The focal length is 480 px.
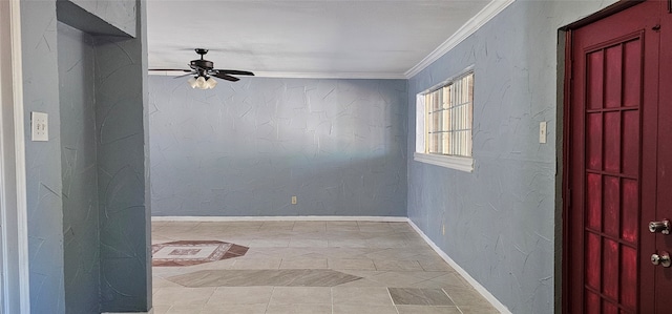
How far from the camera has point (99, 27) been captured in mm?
2695

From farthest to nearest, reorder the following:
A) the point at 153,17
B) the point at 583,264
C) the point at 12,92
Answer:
the point at 153,17
the point at 583,264
the point at 12,92

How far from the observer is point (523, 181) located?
298 centimetres

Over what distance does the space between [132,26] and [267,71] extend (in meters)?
4.06

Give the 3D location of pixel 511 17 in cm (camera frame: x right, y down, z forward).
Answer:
(114, -91, 314)

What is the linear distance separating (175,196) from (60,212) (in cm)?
528

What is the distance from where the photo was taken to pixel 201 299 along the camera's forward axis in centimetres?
366

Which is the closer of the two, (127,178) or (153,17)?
(127,178)

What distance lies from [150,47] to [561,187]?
432cm

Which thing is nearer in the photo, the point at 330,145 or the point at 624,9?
the point at 624,9

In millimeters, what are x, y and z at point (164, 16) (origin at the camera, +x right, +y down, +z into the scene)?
(-1344, -1101, 3785)

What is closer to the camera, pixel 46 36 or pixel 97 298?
pixel 46 36

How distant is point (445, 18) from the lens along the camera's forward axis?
12.3 ft

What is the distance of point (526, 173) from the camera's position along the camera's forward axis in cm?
293

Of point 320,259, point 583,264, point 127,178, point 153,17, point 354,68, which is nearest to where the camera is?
point 583,264

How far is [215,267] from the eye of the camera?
464 cm

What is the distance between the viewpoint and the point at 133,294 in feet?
10.2

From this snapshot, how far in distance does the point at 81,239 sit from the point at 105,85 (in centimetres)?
94

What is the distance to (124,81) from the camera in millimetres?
2977

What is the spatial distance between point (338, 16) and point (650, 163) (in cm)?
247

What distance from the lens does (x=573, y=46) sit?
2451 millimetres

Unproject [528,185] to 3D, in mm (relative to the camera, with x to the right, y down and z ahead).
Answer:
(1156, 170, 2902)

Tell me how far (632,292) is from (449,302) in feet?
5.57
